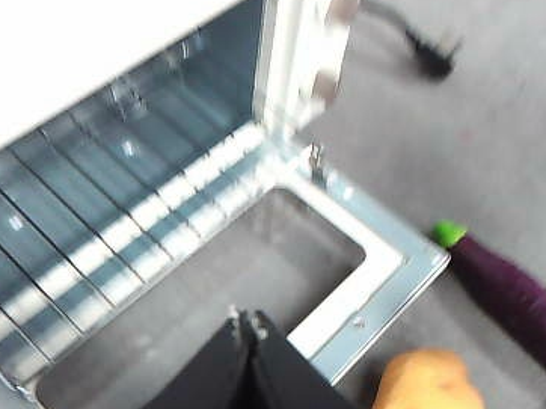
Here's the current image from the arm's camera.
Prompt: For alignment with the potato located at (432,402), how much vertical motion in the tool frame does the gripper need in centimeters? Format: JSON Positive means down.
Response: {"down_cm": 18.0}

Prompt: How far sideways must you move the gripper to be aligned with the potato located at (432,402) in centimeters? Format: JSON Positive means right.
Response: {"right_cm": 10.5}

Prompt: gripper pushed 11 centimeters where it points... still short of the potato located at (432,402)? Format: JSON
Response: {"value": true}

